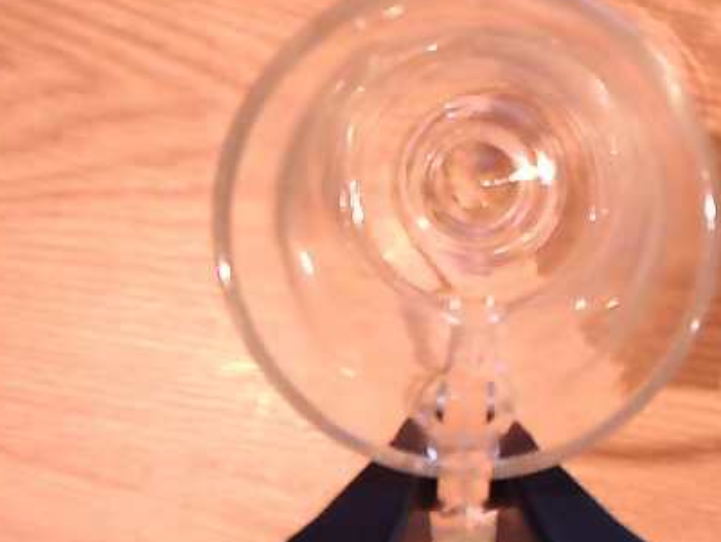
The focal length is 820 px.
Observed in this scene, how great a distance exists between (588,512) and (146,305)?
0.170m

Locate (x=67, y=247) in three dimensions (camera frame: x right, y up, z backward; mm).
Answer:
(-82, 7, -243)

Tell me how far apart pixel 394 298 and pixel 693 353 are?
0.091 metres

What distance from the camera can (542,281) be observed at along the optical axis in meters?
0.242

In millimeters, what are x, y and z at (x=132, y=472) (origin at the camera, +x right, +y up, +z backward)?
(-66, -59, -247)

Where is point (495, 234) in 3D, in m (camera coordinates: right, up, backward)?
(0.041, 0.011, -0.244)

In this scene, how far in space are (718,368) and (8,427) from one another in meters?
0.203

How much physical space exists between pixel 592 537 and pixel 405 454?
0.104 ft

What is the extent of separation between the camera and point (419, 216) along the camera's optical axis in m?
0.248

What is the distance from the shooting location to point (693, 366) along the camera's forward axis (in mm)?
208

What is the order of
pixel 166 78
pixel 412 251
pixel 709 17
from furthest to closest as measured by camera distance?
pixel 412 251, pixel 166 78, pixel 709 17

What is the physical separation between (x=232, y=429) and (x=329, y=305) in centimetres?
4.9

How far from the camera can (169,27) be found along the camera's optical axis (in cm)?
22.9

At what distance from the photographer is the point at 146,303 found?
0.240 meters

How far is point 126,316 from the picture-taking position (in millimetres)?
242

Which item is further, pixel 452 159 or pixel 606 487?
pixel 452 159

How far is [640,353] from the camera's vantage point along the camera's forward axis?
23.3 cm

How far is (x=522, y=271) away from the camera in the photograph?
0.800ft

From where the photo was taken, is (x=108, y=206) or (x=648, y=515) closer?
(x=648, y=515)

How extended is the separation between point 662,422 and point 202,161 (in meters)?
0.144

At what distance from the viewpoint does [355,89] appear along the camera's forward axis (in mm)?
243

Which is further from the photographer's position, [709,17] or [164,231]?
[164,231]

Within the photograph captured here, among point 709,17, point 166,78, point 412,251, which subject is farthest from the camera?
point 412,251
